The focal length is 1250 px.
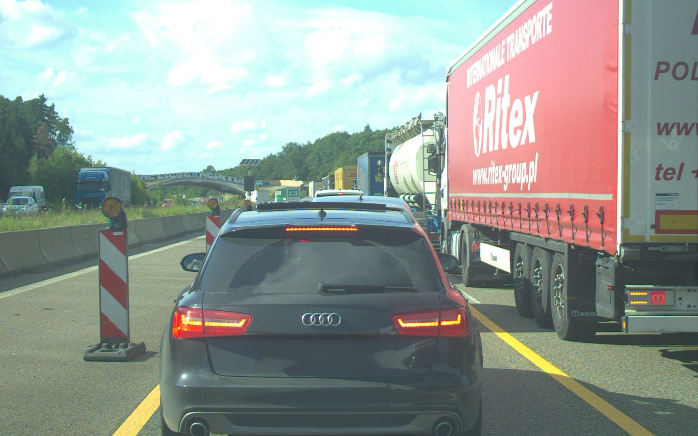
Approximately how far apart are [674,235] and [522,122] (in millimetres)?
5651

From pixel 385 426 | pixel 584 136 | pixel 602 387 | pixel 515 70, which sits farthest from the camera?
pixel 515 70

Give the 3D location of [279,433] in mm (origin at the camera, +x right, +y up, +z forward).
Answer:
(-346, -1119, 6381)

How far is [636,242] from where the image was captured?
392 inches

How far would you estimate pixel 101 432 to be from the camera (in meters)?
8.07

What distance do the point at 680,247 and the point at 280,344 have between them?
4.92 meters

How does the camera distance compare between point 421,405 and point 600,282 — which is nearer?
point 421,405

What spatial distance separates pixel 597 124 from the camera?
38.2 ft

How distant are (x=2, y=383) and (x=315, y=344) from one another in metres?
4.79

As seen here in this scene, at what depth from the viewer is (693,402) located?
954cm

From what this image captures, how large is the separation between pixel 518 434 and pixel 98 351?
487cm

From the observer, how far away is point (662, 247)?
10.3 metres

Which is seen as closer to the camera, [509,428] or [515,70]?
[509,428]

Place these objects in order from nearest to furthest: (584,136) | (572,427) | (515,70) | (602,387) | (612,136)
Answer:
(572,427)
(602,387)
(612,136)
(584,136)
(515,70)

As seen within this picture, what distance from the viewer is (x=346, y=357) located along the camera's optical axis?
6.44 metres

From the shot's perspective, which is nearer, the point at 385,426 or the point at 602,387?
the point at 385,426

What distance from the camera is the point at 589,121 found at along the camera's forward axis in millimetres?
12062

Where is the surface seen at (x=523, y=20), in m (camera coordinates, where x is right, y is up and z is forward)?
(2.27, 2.47, 16.00)

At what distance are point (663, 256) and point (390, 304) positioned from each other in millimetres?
4488

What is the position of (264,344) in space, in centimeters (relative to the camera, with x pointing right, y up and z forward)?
(-43, -68, 648)

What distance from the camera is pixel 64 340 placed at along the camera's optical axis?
1328cm

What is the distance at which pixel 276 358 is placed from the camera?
6214 millimetres

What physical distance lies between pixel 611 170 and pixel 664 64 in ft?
3.42
